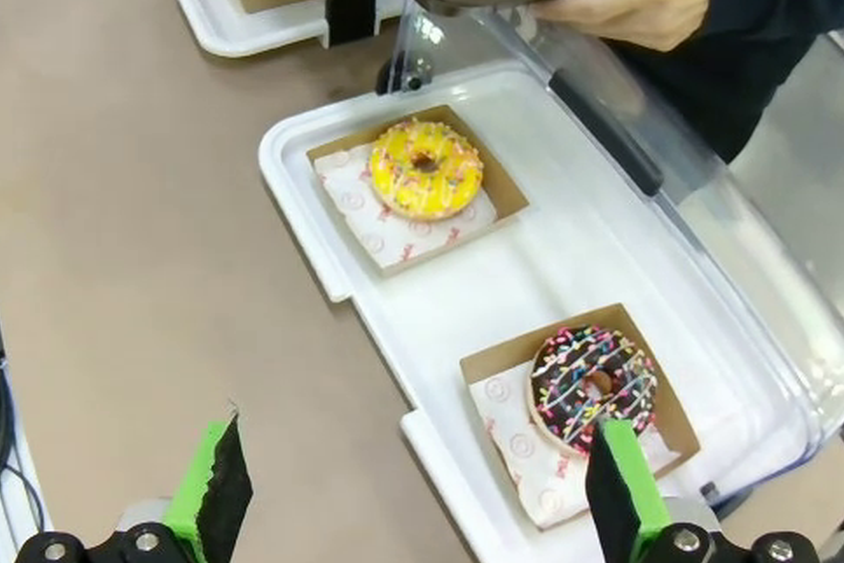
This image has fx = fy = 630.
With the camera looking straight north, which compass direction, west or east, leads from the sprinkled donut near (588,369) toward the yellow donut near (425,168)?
West
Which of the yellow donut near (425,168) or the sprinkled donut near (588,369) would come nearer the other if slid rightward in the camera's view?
The yellow donut
